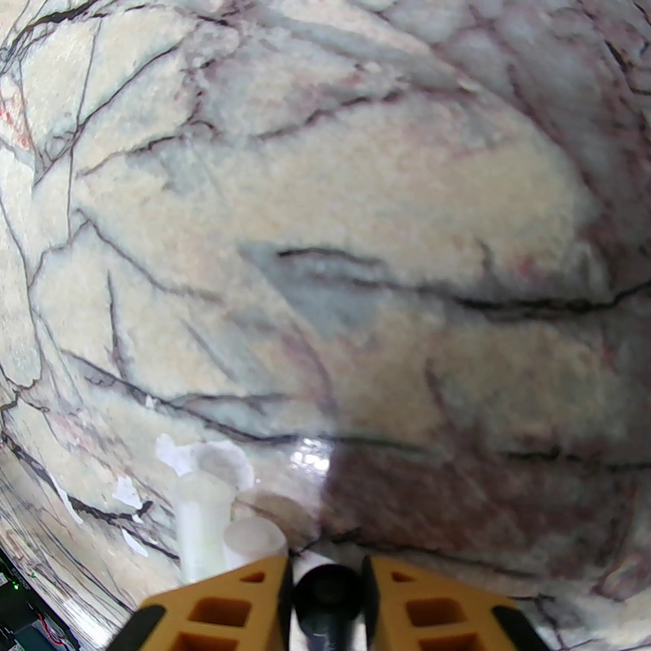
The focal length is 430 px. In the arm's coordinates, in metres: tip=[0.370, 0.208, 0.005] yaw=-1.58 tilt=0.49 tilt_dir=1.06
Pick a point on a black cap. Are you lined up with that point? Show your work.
Black cap: at (327, 594)
Where the gripper would land: (346, 533)
Offset right in the picture ≈ 0.001 m
Offset up in the picture ≈ -0.011 m
Picture right, in the arm's axes = (cos(yaw), sin(yaw)) = (cos(-1.58), sin(-1.58)) = (-0.009, -1.000)
Picture up, in the arm's axes = (-sin(yaw), cos(yaw)) = (1.000, -0.009)
Move = offset right * picture right + offset up * picture up = 0.001 * (-0.009, -1.000) + (-0.011) * (1.000, -0.009) = (-0.011, -0.001) m
New position = tip + move = (0.370, 0.208) + (-0.011, -0.001) = (0.359, 0.207) m
Length of the move = sqrt((-0.011)^2 + (-0.001)^2) = 0.011 m
Lined up (within 0.02 m)? 0.011 < 0.02, so yes
